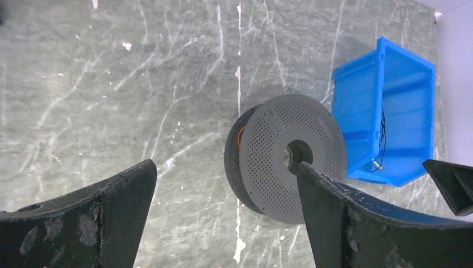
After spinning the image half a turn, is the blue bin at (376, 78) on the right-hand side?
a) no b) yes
a

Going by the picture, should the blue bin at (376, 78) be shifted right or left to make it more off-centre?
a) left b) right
b

